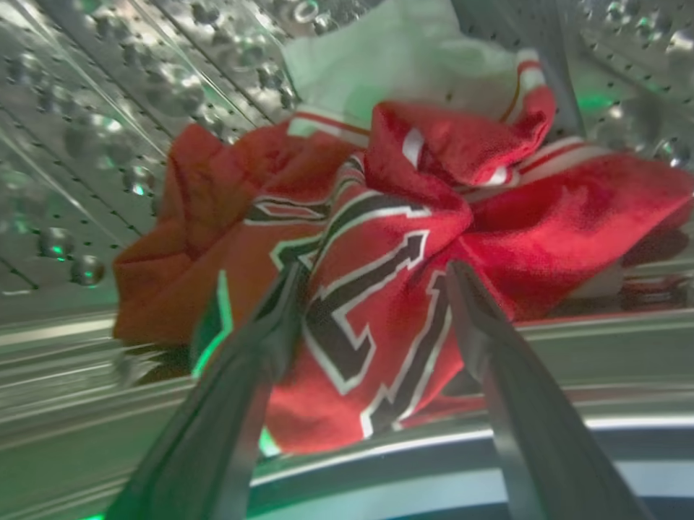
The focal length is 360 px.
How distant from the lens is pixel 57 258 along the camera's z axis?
16.3 cm

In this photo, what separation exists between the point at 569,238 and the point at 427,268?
54 millimetres

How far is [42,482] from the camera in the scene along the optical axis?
0.255 ft

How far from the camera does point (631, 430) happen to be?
8.3 centimetres

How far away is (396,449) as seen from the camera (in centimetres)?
9.6

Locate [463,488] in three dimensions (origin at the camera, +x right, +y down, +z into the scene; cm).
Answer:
(3.1, 6.1, 9.2)

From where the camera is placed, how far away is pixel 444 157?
13.4 cm

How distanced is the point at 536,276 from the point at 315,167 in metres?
0.099

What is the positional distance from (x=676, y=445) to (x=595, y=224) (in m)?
0.073

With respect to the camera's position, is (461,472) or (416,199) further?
(416,199)

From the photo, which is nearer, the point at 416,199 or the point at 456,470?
the point at 456,470

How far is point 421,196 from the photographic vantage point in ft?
0.406

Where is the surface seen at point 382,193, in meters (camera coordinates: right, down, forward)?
(0.012, -0.023, 0.120)

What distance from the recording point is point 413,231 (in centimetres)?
11.5

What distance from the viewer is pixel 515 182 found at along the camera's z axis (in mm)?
133

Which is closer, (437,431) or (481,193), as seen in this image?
(437,431)
